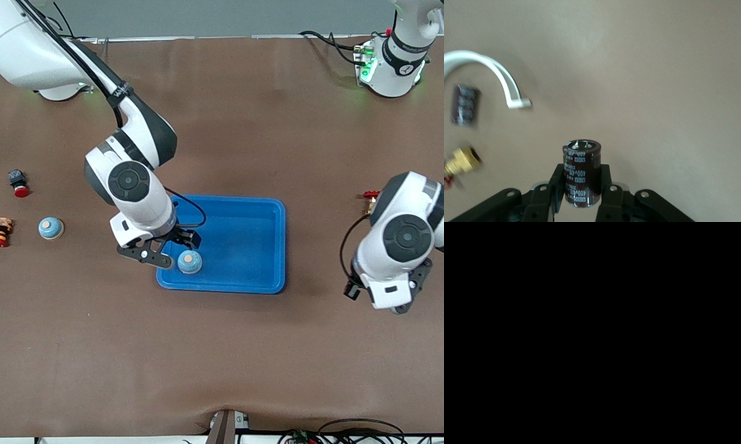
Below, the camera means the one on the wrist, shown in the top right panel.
Q: I need the length of the electrolytic capacitor at (581,173). Give it in centimetres. A rough figure will do. Digits only.
A: 5
Q: How much is the width of the electrolytic capacitor at (581,173), in centimetres? A rough figure will do. Digits only.
A: 3
